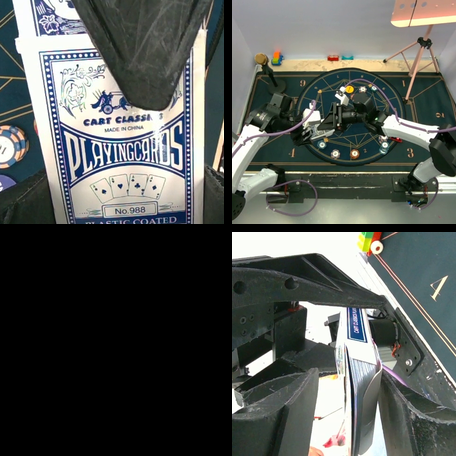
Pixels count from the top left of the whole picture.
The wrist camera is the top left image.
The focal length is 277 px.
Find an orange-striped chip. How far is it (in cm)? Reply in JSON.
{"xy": [4, 147], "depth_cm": 28.6}
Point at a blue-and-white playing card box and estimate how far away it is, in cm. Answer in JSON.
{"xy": [125, 156], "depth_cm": 10.3}
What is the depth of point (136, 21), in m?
0.07
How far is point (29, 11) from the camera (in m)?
0.09
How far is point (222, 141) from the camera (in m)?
0.33
